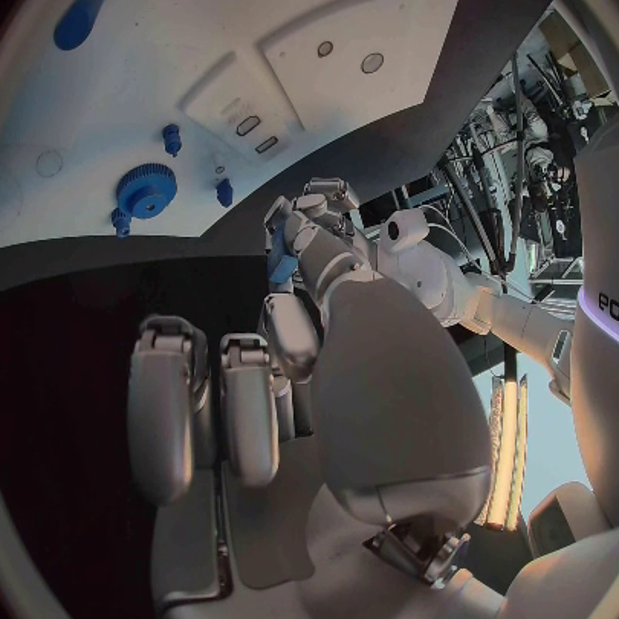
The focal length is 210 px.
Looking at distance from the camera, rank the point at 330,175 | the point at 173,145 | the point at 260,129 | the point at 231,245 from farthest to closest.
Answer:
the point at 231,245 → the point at 330,175 → the point at 260,129 → the point at 173,145

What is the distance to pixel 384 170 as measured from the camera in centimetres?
41.4

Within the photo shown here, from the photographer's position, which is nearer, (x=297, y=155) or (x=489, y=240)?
(x=297, y=155)

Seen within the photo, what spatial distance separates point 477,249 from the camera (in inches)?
43.82

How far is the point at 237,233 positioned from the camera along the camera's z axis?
42.4 cm

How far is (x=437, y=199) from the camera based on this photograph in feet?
3.94

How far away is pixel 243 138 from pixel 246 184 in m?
0.10

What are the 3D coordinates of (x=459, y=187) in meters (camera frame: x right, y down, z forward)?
(0.456, -0.309, 0.487)

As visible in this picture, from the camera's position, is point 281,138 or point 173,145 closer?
point 173,145

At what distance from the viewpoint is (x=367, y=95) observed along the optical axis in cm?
17.0

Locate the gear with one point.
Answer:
(147,194)

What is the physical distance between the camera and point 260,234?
0.51m

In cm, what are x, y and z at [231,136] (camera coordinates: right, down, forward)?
(-7.5, -12.9, 16.1)

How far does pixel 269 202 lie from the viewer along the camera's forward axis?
35.9cm

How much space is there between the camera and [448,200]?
112.3cm

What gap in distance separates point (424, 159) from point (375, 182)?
136 mm

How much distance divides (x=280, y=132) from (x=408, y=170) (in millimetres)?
420

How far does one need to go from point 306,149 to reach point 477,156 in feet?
2.13
